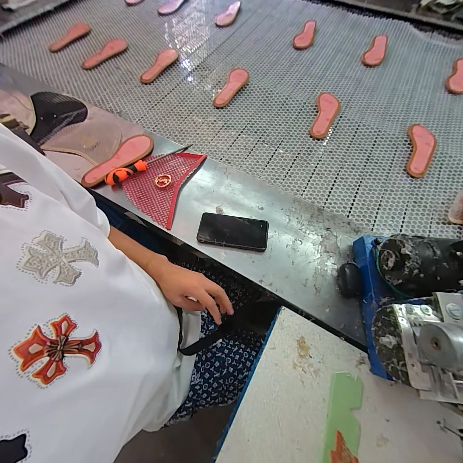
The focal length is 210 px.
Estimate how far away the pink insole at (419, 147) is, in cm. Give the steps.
Opposite edges: (421, 124), (418, 178)
True size parallel to the image plane ≈ 16.3 cm
Size in the image = √((421 − 418)² + (178 − 124)²) = 54 px
Distance = focal length × true size ÷ size in the image = 210 × 16.3 ÷ 54 = 63.4 cm
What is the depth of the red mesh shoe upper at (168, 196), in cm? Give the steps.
Opposite edges: (205, 154), (167, 229)
True size parallel to the image plane ≈ 22.5 cm
Size in the image = √((205 − 167)² + (229 − 154)²) = 84 px
Distance = focal length × true size ÷ size in the image = 210 × 22.5 ÷ 84 = 56.2 cm
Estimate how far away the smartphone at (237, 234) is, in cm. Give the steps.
Opposite edges: (198, 227), (268, 237)
True size parallel to the image plane ≈ 16.7 cm
Size in the image = √((268 − 198)² + (237 − 227)²) = 71 px
Distance = focal length × true size ÷ size in the image = 210 × 16.7 ÷ 71 = 49.4 cm
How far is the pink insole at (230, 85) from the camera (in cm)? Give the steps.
Opposite edges: (245, 69), (213, 105)
True size parallel to the image plane ≈ 17.0 cm
Size in the image = √((245 − 213)² + (105 − 69)²) = 48 px
Distance = focal length × true size ÷ size in the image = 210 × 17.0 ÷ 48 = 74.4 cm
